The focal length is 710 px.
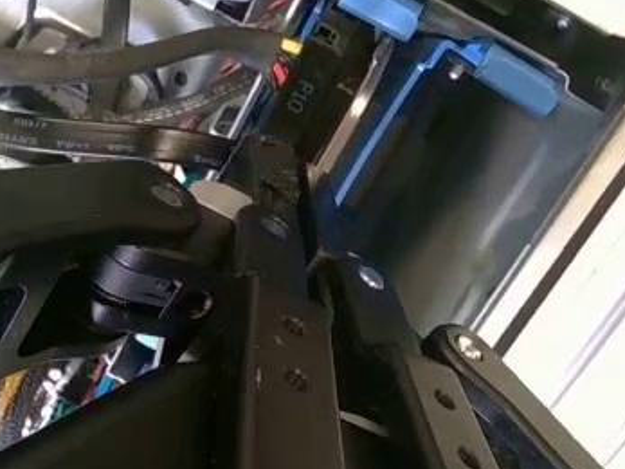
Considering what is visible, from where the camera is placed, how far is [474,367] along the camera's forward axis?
11.4cm

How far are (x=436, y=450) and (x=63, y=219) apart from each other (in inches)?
2.12

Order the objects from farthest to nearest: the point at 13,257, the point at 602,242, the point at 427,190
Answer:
the point at 602,242 → the point at 427,190 → the point at 13,257

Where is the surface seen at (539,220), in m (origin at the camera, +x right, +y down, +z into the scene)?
(0.051, -0.003, 0.164)

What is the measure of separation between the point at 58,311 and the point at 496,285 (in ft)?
0.340

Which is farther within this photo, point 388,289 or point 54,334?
point 388,289

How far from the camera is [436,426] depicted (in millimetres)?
89

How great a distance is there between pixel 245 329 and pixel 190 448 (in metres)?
0.018

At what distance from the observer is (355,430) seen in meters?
0.092

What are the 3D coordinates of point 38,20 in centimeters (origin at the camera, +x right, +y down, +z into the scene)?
(-11.5, -9.0, 28.9)

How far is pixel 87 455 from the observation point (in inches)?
2.70

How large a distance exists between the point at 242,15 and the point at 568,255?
11.1 cm

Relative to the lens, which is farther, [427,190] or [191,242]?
[427,190]

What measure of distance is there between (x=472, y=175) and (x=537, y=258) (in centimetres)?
7.5

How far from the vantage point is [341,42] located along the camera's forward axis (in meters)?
0.152

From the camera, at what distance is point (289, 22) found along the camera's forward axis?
150 millimetres

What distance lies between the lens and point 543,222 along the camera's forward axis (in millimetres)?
157

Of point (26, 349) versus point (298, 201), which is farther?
point (298, 201)

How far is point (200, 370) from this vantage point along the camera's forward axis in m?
0.088

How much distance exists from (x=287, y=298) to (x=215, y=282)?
1.4 centimetres

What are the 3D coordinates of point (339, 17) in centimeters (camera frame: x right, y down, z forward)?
(0.6, -4.6, 15.0)

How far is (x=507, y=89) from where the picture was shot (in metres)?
0.148

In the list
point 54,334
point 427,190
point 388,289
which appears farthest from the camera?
point 427,190
